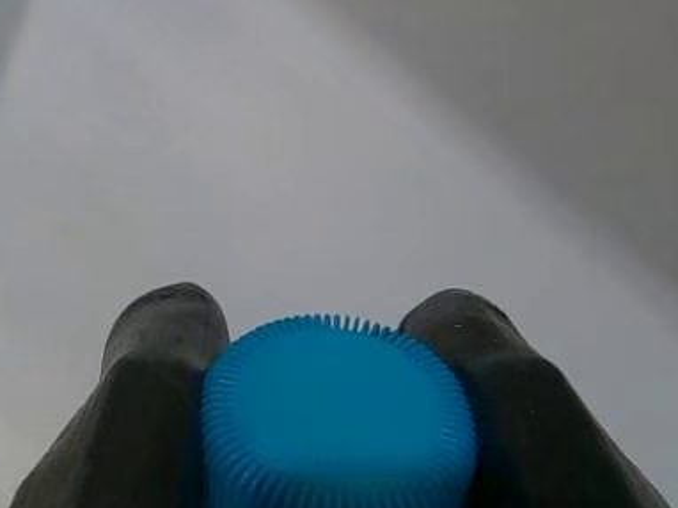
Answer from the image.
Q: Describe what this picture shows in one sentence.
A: Two dark gripper fingers hold a blue, ridged, cap-like object above a plain pale grey surface with a shadow across one corner.
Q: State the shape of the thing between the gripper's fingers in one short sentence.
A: It is roughly round, with a smooth top and a ridged edge.
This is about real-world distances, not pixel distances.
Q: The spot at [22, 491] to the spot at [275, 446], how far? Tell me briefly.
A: Roughly 23 mm in a straight line.
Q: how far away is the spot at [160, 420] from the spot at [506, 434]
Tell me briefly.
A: Roughly 32 mm in a straight line.
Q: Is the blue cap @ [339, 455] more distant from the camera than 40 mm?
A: yep
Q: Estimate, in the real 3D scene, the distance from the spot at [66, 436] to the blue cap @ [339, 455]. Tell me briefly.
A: The distance is about 25 mm.
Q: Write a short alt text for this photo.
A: Gripper holding a blue ridged cap-like object
